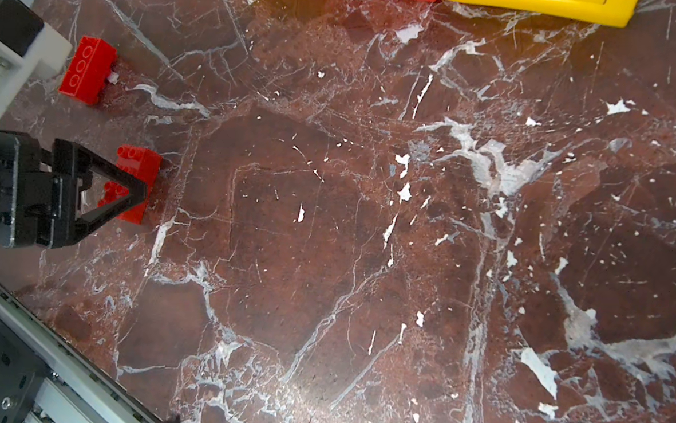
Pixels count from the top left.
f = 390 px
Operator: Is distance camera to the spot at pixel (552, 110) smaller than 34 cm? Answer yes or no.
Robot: Yes.
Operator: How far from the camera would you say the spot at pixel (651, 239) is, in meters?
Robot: 0.207 m.
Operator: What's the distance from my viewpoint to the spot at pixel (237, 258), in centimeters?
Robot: 31.8 cm.
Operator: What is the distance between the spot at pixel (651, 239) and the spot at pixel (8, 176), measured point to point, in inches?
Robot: 15.3 in.
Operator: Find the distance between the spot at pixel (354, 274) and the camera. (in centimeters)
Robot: 27.5 cm.
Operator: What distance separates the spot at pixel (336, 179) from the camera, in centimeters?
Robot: 30.0 cm.
